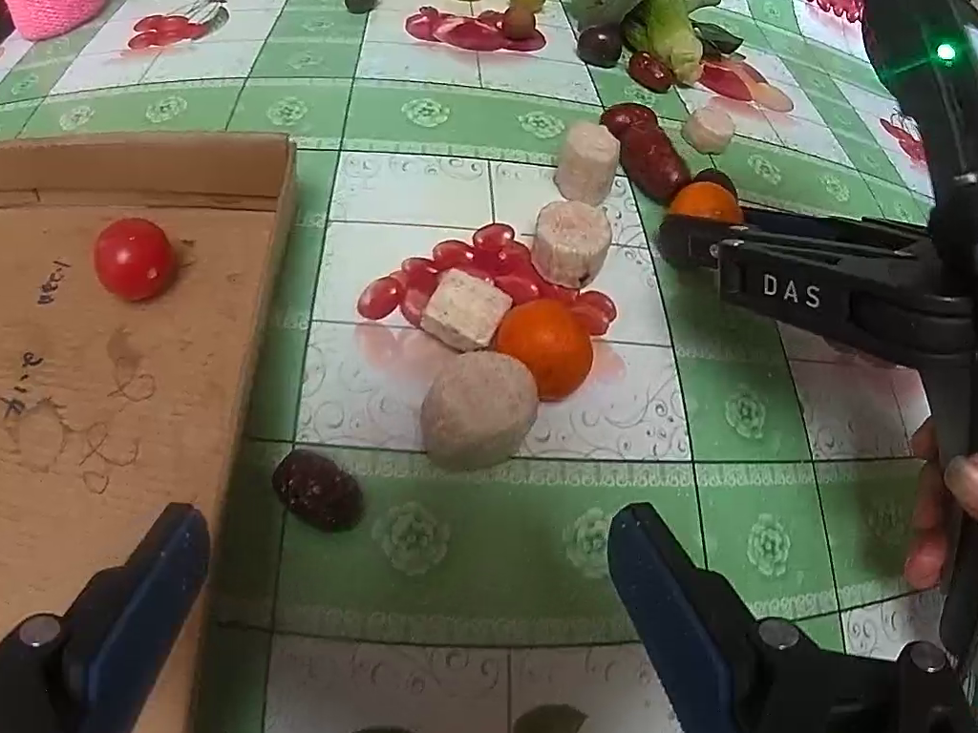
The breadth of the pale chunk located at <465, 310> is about 2.3cm.
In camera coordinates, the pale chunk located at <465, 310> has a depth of 18.4cm.
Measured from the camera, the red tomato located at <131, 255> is 18.5cm away.
